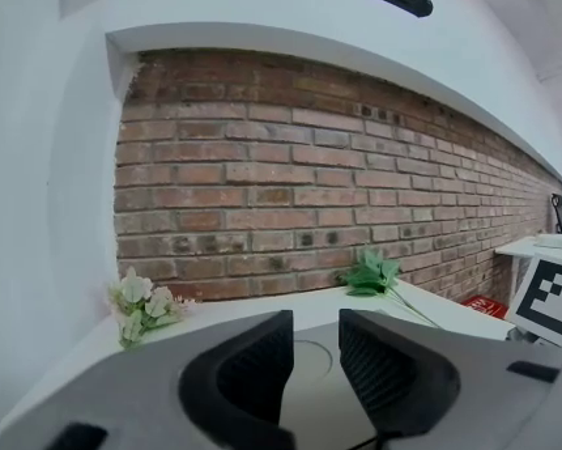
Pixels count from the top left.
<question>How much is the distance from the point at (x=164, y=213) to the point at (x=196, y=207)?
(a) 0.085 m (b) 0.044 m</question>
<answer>a</answer>
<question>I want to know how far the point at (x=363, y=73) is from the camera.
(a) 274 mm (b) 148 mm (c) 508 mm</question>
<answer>c</answer>
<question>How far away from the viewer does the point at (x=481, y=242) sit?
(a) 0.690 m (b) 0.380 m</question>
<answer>a</answer>
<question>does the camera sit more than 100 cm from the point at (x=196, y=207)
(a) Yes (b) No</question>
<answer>b</answer>
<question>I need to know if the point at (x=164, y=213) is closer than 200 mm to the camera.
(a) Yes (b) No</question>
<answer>b</answer>
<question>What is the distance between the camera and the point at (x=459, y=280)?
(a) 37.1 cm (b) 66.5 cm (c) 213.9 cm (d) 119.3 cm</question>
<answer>b</answer>
